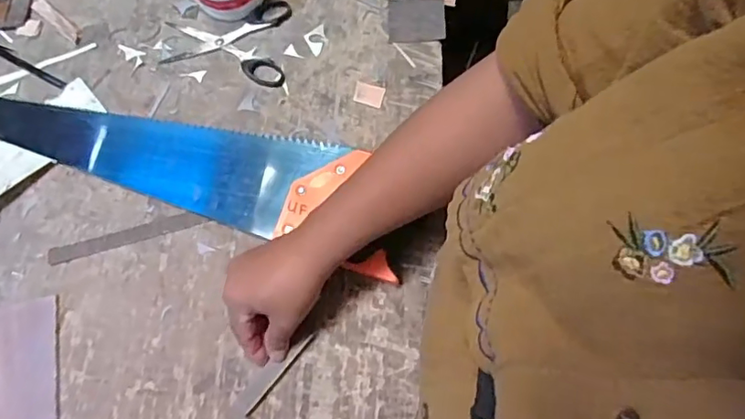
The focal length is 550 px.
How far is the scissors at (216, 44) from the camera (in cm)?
60.8
